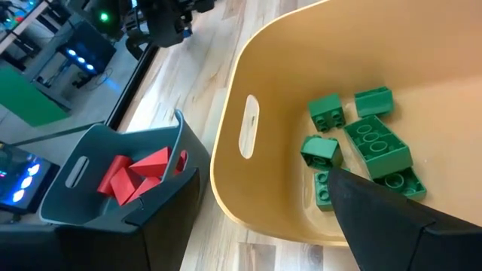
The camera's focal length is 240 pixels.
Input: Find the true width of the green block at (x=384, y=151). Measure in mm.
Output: About 31 mm
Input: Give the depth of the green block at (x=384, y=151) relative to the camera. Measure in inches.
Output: About 7.6 in
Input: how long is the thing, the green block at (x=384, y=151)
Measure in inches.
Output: About 2.1 in
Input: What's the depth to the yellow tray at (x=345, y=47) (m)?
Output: About 0.228 m
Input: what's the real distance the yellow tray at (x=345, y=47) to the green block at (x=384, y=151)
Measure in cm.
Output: About 10.3 cm
